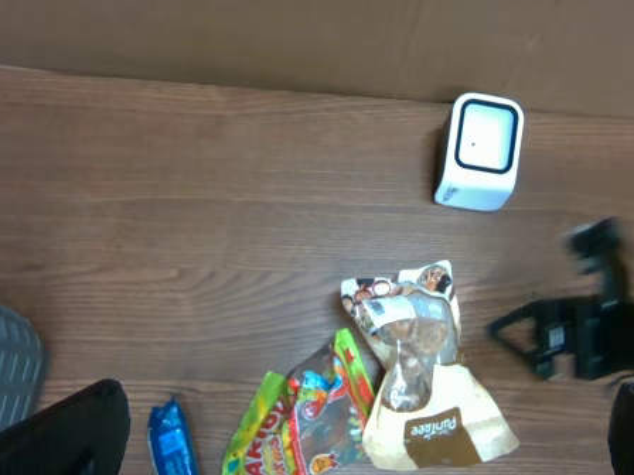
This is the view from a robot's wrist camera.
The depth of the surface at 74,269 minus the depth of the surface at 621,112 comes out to -3.8 inches.
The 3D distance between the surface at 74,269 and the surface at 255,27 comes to 13.5 inches.
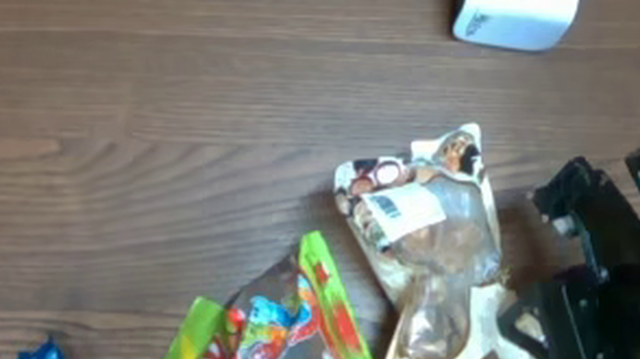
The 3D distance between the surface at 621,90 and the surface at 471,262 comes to 8.6 inches.
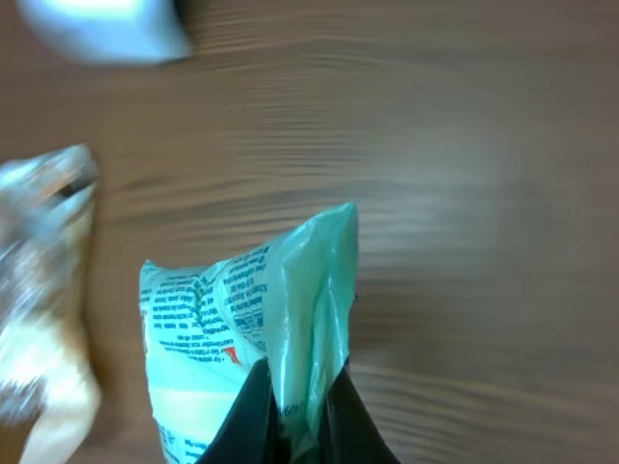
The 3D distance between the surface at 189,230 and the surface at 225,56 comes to 5.2 inches.
